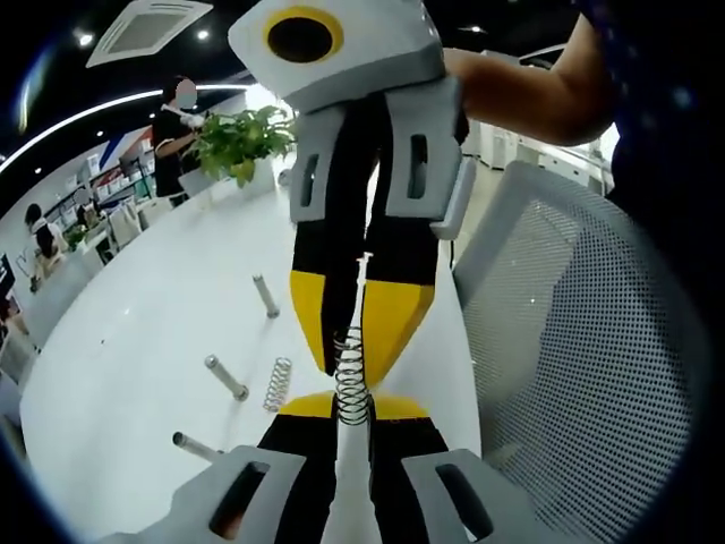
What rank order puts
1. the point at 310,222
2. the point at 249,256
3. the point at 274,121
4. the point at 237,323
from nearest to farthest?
the point at 310,222
the point at 237,323
the point at 249,256
the point at 274,121

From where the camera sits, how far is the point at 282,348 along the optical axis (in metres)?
0.229

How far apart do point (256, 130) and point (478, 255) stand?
664 mm

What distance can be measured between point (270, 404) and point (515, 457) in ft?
0.765

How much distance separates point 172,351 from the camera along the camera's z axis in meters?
0.229

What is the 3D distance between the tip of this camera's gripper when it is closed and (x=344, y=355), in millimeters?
30

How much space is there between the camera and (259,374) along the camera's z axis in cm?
20.5

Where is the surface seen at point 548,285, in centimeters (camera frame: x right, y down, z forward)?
(18.2, 0.4, 17.8)

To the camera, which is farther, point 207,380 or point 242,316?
point 242,316

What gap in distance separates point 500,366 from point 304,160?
256 mm

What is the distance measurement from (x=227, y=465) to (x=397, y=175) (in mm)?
110

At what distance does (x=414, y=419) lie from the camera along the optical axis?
0.078 metres

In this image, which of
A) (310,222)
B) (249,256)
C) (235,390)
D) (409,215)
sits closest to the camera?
(409,215)

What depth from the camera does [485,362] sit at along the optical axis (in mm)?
232

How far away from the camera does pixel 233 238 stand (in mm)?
465

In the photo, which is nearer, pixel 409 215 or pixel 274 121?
pixel 409 215

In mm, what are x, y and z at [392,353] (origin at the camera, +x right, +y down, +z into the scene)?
(12, 26, 85)

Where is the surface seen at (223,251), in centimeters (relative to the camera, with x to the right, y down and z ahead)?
(-27.2, -6.1, 42.6)

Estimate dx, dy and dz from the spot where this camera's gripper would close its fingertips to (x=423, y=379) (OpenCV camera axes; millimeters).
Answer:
(51, 25, 73)

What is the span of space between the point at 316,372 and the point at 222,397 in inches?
3.89

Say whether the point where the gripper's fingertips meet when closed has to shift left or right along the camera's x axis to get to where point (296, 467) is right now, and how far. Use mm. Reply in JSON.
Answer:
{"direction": "left", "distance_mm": 21}

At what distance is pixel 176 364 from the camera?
21.4cm

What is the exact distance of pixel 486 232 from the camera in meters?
0.256

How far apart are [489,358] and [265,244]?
402 mm

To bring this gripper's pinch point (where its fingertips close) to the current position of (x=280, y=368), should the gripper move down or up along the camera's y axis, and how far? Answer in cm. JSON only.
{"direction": "down", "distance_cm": 2.3}

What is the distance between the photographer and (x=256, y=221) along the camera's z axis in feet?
1.713

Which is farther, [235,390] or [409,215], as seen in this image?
[235,390]
